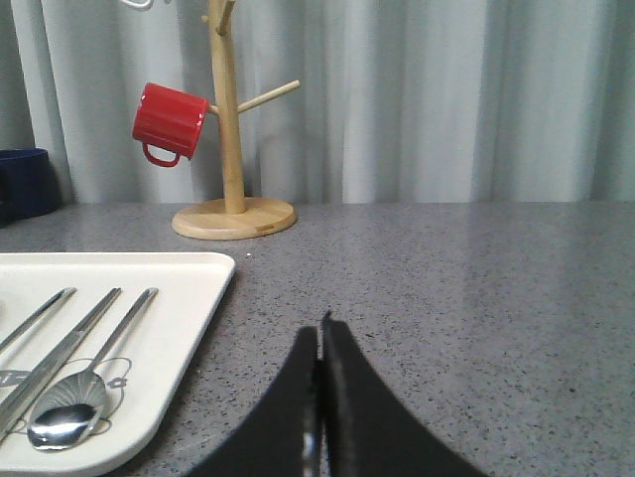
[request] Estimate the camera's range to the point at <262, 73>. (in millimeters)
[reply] Approx. 643 millimeters
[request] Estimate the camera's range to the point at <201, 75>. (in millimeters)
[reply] Approx. 648 millimeters
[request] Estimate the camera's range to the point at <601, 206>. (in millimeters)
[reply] Approx. 650 millimeters
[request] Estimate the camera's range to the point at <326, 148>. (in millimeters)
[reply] Approx. 683 millimeters
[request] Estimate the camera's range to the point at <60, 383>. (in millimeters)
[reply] Approx. 278 millimeters
